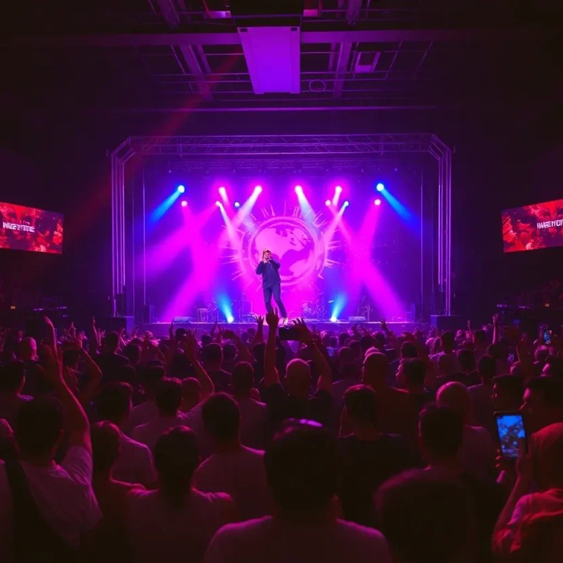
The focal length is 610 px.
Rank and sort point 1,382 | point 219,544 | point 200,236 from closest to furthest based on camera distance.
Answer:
point 219,544 → point 1,382 → point 200,236

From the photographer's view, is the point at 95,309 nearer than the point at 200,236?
Yes

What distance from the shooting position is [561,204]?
11836mm

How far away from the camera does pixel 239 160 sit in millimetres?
16297

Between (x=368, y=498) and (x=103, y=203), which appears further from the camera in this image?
(x=103, y=203)

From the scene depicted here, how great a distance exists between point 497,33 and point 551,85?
262 centimetres

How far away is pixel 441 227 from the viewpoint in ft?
44.5

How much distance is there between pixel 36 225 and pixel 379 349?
10.1 meters

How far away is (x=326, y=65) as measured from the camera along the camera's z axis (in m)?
10.8

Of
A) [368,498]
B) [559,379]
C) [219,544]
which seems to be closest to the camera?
[219,544]

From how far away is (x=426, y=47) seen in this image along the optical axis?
955 centimetres

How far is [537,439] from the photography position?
1813mm

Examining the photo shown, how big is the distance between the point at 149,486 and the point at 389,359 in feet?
10.8

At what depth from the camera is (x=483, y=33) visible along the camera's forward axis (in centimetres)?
811

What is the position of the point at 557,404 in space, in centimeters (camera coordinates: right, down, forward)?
(120, 53, 265)

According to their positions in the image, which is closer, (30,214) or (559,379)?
(559,379)

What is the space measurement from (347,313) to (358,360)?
12.6 metres

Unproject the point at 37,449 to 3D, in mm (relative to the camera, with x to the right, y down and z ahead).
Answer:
(-756, 521, 1892)

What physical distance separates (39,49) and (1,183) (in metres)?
3.85

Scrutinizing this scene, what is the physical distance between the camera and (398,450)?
2.36m

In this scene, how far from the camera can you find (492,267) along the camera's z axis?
14508mm

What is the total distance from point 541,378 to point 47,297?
12370 millimetres

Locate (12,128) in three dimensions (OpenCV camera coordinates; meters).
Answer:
(-5.48, -3.11, 12.45)
